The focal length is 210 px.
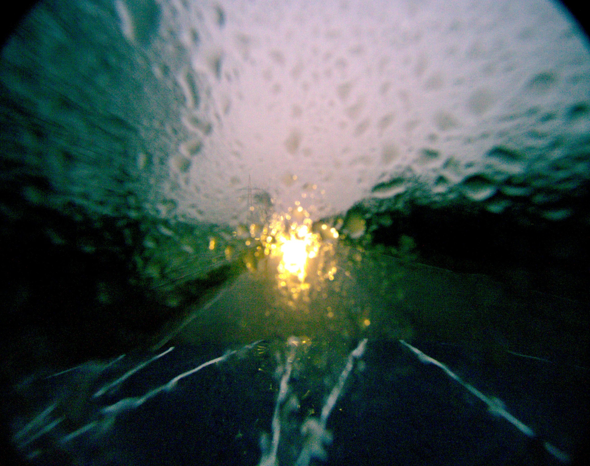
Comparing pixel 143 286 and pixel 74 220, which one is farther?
pixel 143 286

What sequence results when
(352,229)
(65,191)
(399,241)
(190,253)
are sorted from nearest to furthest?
(65,191) → (399,241) → (190,253) → (352,229)

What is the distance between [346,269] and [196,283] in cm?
676

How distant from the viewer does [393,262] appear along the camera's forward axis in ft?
35.9

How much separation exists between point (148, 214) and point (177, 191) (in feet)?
5.06

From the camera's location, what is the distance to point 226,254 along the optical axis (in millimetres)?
31904

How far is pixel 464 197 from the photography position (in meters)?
12.4

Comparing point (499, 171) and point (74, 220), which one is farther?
point (499, 171)

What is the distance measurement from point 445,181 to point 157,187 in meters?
17.7

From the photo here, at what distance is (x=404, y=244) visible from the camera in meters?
19.8

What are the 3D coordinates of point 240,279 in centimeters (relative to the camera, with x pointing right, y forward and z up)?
(-220, 817, -173)

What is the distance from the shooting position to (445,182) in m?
15.1

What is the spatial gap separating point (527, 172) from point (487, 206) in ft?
6.20

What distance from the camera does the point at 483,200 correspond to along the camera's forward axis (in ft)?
36.0

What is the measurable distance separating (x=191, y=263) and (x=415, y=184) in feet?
98.2

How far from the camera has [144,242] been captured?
622cm

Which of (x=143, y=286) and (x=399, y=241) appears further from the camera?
(x=399, y=241)

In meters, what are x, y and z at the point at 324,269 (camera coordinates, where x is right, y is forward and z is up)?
(1.30, 9.48, -1.56)

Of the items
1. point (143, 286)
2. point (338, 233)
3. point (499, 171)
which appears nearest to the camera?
point (143, 286)

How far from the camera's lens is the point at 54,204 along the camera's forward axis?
15.4ft

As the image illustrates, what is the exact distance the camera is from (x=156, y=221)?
7.07m

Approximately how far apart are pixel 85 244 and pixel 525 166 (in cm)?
1655

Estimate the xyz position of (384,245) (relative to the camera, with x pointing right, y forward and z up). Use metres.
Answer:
(10.07, 23.57, -1.16)
